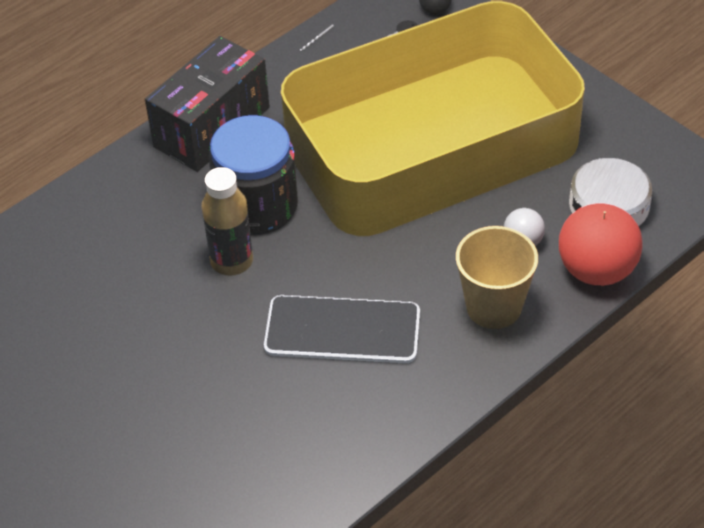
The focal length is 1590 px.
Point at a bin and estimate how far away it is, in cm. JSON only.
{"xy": [430, 115], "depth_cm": 180.0}
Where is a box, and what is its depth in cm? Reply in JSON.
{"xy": [206, 100], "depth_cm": 172.1}
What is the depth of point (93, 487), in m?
1.501
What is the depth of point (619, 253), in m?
1.584
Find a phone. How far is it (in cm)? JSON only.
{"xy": [342, 329], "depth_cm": 160.2}
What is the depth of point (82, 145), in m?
2.853
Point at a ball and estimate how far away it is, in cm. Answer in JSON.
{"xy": [526, 223], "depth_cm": 164.2}
